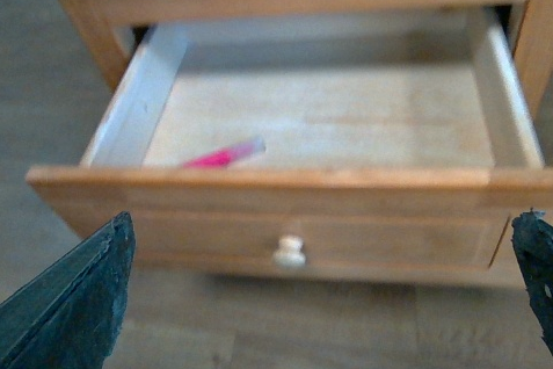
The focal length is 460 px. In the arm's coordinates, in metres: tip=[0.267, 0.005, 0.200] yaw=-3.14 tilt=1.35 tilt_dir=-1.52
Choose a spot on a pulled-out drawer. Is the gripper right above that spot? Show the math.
Pulled-out drawer: pixel (310, 180)
Where the gripper would land: below the picture
Error right in the picture ≈ -0.014 m
Error up in the picture ≈ 0.127 m
Picture right, in the arm's axes = (cos(yaw), sin(yaw)) = (cos(-3.14), sin(-3.14)) = (-1.000, -0.002)
Picture up, in the arm's axes = (-sin(yaw), cos(yaw)) = (0.002, -1.000)
Move = error right × picture right + error up × picture up = -0.014 × (-1.000, -0.002) + 0.127 × (0.002, -1.000) = (0.014, -0.127) m
New position = tip + move = (0.267, 0.005) + (0.014, -0.127) = (0.281, -0.122) m
Distance to move = √(0.014² + (-0.127)²) = 0.128 m
Lined up (within 0.02 m)? 0.128 ≥ 0.02, so no
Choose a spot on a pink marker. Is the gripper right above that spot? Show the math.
Pink marker: pixel (224, 152)
Where the gripper would land: below the picture
Error right in the picture ≈ -0.106 m
Error up in the picture ≈ 0.250 m
Picture right, in the arm's axes = (cos(yaw), sin(yaw)) = (cos(-3.14), sin(-3.14)) = (-1.000, -0.002)
Picture up, in the arm's axes = (-sin(yaw), cos(yaw)) = (0.002, -1.000)
Move = error right × picture right + error up × picture up = -0.106 × (-1.000, -0.002) + 0.250 × (0.002, -1.000) = (0.106, -0.250) m
New position = tip + move = (0.267, 0.005) + (0.106, -0.250) = (0.373, -0.245) m
Distance to move = √(0.106² + (-0.250)²) = 0.272 m
Lined up (within 0.02 m)? 0.272 ≥ 0.02, so no
